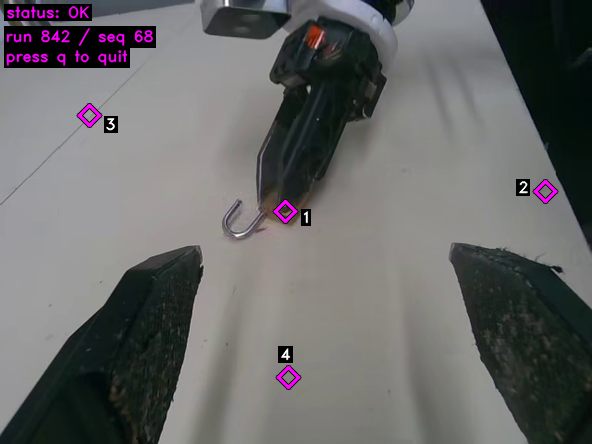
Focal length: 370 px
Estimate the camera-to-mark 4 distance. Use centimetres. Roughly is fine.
About 15 cm

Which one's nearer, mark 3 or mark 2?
Mark 2

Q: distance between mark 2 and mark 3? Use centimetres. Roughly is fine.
About 38 cm

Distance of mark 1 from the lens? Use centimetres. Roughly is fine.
About 20 cm

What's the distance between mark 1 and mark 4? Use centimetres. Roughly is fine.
About 9 cm

